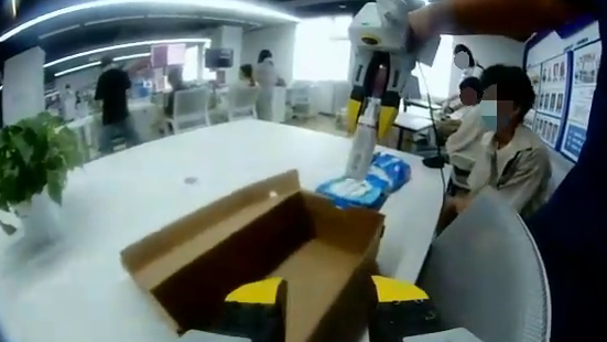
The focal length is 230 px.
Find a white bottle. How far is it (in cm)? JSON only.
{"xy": [365, 137], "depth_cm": 31.9}
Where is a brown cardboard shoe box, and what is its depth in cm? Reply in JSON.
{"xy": [271, 228], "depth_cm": 34.3}
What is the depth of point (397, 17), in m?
0.23
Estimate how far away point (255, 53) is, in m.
5.44
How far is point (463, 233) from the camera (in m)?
0.34
